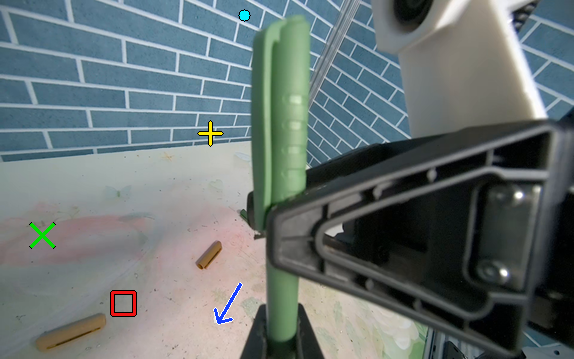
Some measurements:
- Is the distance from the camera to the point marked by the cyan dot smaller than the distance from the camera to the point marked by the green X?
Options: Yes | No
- No
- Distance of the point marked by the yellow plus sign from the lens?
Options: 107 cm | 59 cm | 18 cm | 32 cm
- 59 cm
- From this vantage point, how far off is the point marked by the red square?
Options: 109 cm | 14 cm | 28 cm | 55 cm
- 28 cm
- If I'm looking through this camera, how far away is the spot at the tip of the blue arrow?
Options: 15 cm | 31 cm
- 31 cm
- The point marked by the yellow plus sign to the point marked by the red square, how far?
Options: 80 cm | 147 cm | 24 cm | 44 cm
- 44 cm
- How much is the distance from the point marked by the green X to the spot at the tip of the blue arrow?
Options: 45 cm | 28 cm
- 28 cm
